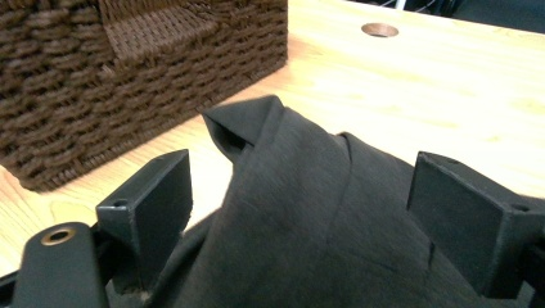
Tell me how far into the scene the garment at <309, 217> sits, measured from the camera. Report lengths in inches. Round it. 5 inches.
Please tell me whether pixel <476, 75> or the basket at <122, 71> is farther from the camera. Pixel <476, 75>.
Less than 20 inches between the lens and pixel <521, 145>? (yes/no) Yes.
At what distance from the camera does pixel <463, 149> appear in inches? Round it. 9 inches.
What's the z-distance of pixel <139, 76> from the camera in inches? Round it. 8 inches.
closer to camera: pixel <244, 222> or pixel <111, 113>? Pixel <244, 222>.
Please compute the straight-line distance between the basket at <122, 71> and the garment at <309, 217>. Report lengths in inches. Round it. 6 inches.
Estimate the distance between the camera and pixel <540, 167>. Report lengths in inches. Round it. 8 inches.
